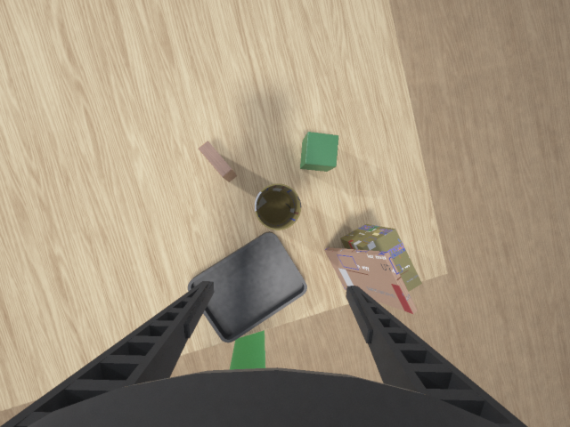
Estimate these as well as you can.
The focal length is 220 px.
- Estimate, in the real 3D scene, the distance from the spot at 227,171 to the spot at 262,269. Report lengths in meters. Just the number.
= 0.134
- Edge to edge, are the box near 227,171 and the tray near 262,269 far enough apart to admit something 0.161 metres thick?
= no
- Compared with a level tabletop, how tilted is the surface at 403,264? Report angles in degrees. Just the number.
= 0
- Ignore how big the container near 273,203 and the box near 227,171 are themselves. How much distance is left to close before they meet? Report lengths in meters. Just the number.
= 0.038
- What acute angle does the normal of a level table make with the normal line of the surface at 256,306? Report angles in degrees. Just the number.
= 0
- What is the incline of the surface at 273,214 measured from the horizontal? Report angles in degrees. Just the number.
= 0
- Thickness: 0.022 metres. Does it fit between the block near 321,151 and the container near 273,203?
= yes
